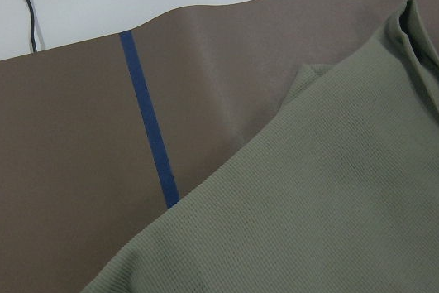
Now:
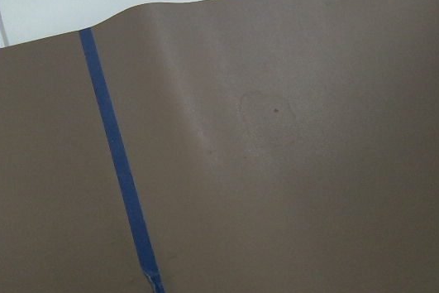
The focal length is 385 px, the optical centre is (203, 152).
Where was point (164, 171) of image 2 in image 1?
[205, 173]
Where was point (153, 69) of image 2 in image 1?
[192, 71]
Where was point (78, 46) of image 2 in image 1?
[119, 48]
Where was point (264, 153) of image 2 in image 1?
[304, 157]
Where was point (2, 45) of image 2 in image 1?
[38, 46]
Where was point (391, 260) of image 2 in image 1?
[431, 266]
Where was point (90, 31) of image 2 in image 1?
[130, 33]
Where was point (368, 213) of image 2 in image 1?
[408, 219]
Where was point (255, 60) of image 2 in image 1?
[293, 63]
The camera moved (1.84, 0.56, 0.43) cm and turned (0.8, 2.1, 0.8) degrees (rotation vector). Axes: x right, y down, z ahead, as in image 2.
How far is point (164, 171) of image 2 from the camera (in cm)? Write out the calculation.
Same point in image 1: (205, 173)
Lens distortion: small
Corrected for the turn = (205, 173) rotated by (-0.8, -2.1, -0.8) degrees = (191, 178)
Disparity in x = 191 - 164 = 27 px
Pixels from centre = 191 - 203 = -12 px
Depth = (focal length * move right - pixels from centre * move ahead) / disparity = (385 * 1.84 - (-12) * 0.43) / 27 = (708.4 - (-5.16)) / 27 = 713.56 / 27 = 26.4 cm
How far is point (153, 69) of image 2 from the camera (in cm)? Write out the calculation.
Same point in image 1: (192, 71)
Lens distortion: small
Corrected for the turn = (192, 71) rotated by (-0.8, -2.1, -0.8) degrees = (177, 77)
Disparity in x = 177 - 153 = 24 px
Pixels from centre = 177 - 203 = -26 px
Depth = (focal length * move right - pixels from centre * move ahead) / disparity = (385 * 1.84 - (-26) * 0.43) / 24 = (708.4 - (-11.18)) / 24 = 719.58 / 24 = 30.0 cm
